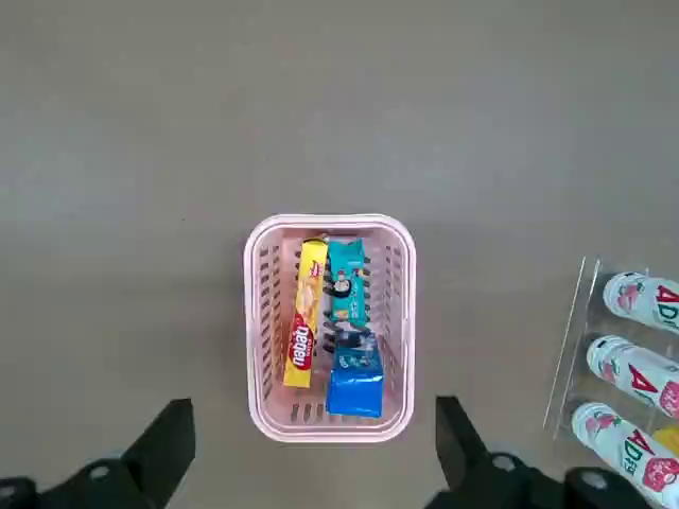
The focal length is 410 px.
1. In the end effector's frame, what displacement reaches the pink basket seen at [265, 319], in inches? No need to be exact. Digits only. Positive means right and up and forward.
-4, -3, 14
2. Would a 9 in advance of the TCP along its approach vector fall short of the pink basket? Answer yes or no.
yes
